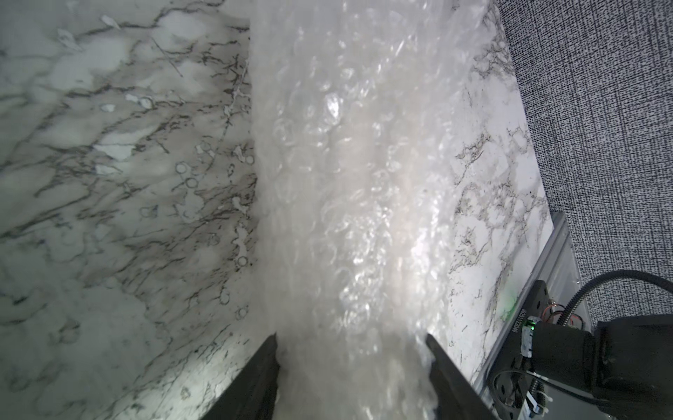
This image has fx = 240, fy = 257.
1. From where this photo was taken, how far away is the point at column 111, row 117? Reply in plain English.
0.100m or so.
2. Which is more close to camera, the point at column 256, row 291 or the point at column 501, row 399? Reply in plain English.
That's the point at column 256, row 291.
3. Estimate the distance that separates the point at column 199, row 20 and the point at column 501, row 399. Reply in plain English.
Close to 0.409m.
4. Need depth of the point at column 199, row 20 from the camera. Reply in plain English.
Looks like 0.121m.
